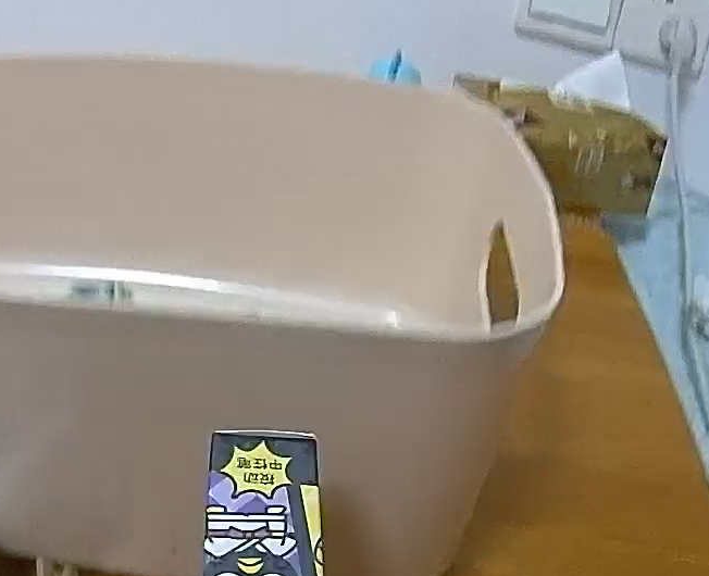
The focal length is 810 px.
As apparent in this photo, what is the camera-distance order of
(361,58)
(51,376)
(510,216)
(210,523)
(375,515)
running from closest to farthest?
(210,523)
(51,376)
(375,515)
(510,216)
(361,58)

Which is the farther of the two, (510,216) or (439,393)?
(510,216)

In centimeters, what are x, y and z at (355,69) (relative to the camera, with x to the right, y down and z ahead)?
(0.3, -19.1, 69.1)

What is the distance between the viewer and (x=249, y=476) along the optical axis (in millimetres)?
145

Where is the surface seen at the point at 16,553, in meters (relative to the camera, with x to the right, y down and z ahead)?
(-0.109, 0.084, 0.237)

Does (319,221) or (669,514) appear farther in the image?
(319,221)

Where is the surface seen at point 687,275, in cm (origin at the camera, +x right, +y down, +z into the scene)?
(24.1, -1.6, 55.5)

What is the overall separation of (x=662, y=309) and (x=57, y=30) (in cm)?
55.6

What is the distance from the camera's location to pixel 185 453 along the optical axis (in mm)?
202

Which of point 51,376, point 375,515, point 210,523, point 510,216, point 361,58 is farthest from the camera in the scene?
point 361,58

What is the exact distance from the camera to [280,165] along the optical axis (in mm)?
370

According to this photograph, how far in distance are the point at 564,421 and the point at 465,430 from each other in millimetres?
168

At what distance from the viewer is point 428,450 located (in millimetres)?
203

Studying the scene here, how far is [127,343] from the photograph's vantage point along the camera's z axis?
181 millimetres

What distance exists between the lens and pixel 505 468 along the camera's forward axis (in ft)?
1.061

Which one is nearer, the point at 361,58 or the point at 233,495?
the point at 233,495

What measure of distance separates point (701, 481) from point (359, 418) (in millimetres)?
215

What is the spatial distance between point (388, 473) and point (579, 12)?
55.8 cm

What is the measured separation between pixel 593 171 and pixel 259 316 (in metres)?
0.419

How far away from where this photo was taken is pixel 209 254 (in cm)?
39.2

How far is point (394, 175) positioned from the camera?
0.368 meters

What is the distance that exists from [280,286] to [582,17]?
41.7 centimetres

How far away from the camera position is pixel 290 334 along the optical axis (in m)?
0.180
